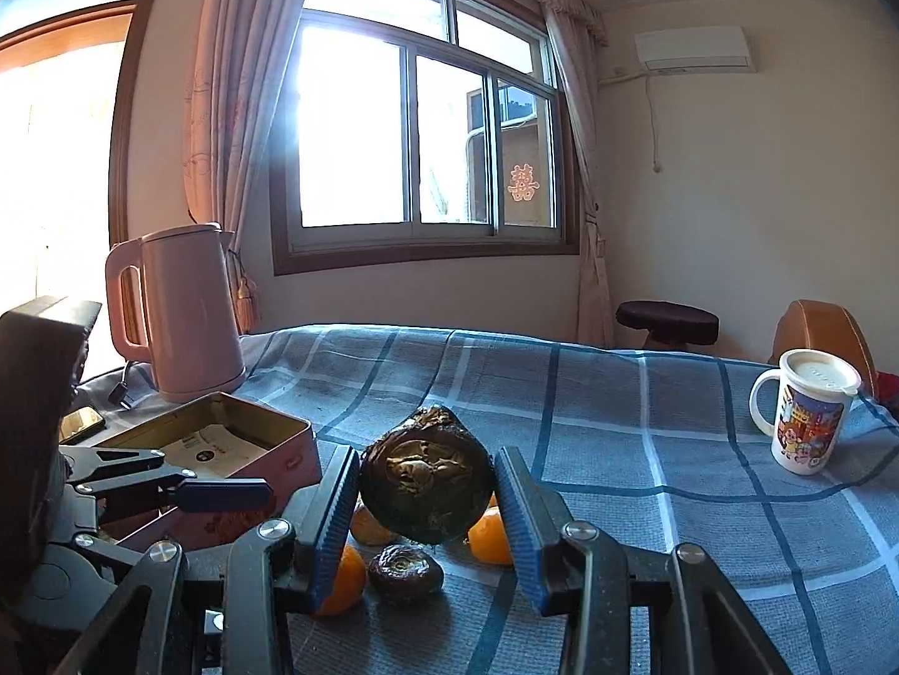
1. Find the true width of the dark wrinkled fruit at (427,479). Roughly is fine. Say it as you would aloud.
four centimetres
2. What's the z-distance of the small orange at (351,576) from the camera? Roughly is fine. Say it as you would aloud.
seventeen centimetres
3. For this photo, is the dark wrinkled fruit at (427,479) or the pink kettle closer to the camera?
the dark wrinkled fruit
